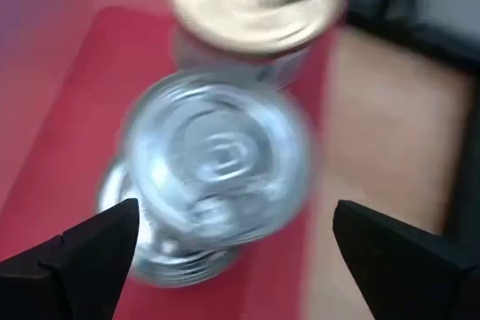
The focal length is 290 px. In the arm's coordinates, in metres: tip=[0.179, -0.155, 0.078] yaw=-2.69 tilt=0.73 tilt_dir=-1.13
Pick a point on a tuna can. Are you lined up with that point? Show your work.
Tuna can: at (250, 36)
Going straight down, the gripper lands at: (230, 218)
Offset right in the image ≈ 0.010 m
Offset up in the image ≈ 0.085 m
Image right, in the arm's axes = (cos(yaw), sin(yaw)) = (cos(-2.69), sin(-2.69)) = (-0.900, -0.436)
Image up, in the arm's axes = (-sin(yaw), cos(yaw)) = (0.436, -0.900)
Move = offset right · image right + offset up · image up = 0.010 · (-0.900, -0.436) + 0.085 · (0.436, -0.900) = (0.028, -0.081) m
New position = tip + move = (0.179, -0.155) + (0.028, -0.081) = (0.207, -0.236) m
Distance to move = √(0.028² + (-0.081)²) = 0.086 m
Lined up (within 0.02 m)? 0.086 ≥ 0.02, so no
